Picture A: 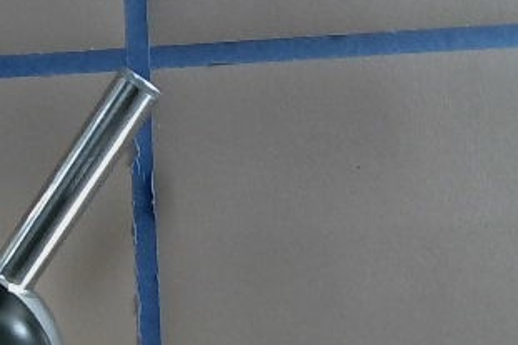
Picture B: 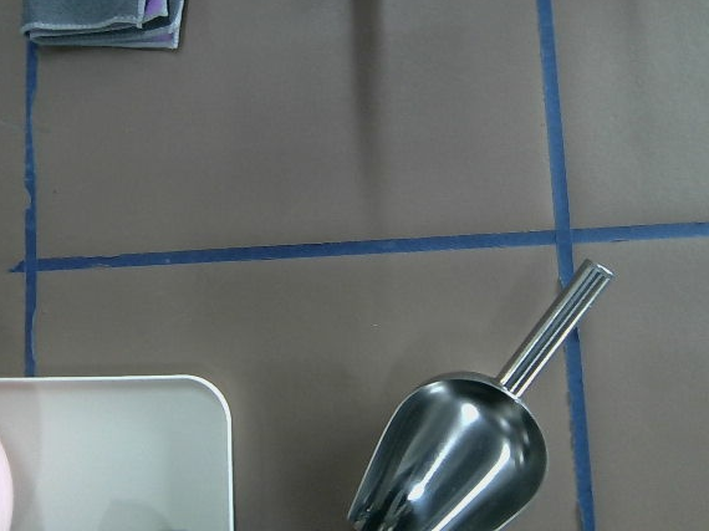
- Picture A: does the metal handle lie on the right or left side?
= left
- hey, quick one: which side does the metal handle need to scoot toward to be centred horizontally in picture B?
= left
